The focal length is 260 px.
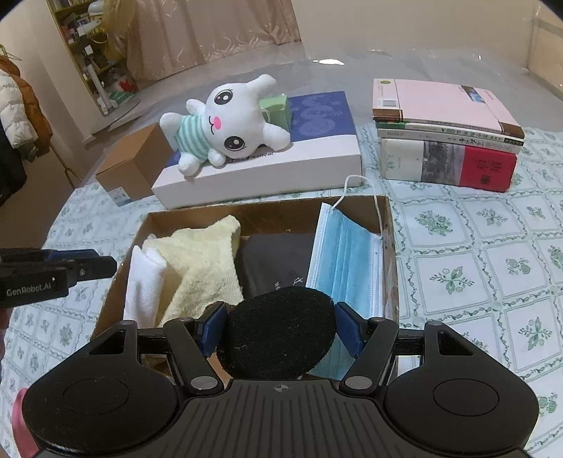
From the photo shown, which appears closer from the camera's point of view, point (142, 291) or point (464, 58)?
point (142, 291)

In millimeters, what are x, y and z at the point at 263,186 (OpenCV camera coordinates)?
(-27, -87, 394)

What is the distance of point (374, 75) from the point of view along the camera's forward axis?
645 mm

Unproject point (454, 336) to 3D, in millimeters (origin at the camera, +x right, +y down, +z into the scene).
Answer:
(58, 31, 70)

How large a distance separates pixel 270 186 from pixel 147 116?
89.2 centimetres

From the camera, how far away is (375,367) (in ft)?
0.208

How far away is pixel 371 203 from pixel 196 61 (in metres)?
1.971

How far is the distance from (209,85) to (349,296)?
3.656 feet

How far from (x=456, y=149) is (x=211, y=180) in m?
0.374

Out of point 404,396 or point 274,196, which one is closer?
point 404,396

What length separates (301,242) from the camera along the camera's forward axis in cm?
28.5

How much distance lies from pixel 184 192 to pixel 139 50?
1964 mm

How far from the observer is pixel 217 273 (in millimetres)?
247

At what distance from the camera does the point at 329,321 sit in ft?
0.408

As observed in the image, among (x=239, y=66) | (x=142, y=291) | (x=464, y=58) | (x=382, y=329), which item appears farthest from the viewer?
(x=239, y=66)

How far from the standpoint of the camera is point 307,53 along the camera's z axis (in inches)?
36.31

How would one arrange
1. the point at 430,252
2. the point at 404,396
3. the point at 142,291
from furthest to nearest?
the point at 430,252, the point at 142,291, the point at 404,396

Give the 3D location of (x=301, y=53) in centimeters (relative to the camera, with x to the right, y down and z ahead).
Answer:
(10.5, -94.6, 105.3)

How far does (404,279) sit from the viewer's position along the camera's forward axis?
0.270 metres

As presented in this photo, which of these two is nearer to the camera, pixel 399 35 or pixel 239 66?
pixel 399 35

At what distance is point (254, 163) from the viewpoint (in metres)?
0.377

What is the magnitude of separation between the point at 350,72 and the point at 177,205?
2.215 ft

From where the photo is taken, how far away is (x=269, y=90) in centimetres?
35.1
